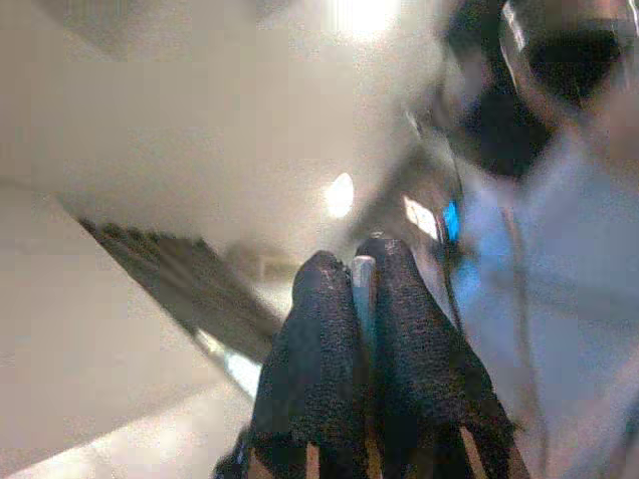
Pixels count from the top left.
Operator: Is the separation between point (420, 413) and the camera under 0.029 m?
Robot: No
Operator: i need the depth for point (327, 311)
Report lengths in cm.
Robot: 6.9 cm
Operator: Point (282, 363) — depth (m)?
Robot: 0.063 m
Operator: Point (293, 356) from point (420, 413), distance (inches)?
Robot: 0.8 in
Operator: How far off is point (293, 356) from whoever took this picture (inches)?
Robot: 2.5 in
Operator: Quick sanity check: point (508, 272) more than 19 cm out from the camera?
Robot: Yes
